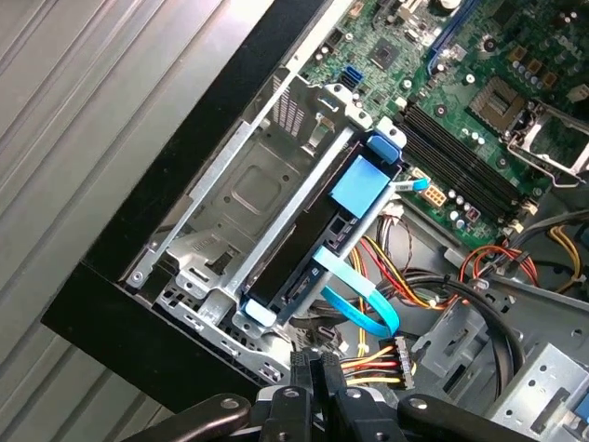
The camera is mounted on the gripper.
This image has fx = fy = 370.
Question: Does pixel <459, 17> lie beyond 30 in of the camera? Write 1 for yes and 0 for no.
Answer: 0

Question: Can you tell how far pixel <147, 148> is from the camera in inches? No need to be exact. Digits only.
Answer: 13

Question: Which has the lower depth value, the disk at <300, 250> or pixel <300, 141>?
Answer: disk at <300, 250>

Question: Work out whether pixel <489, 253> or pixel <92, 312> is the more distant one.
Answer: pixel <489, 253>

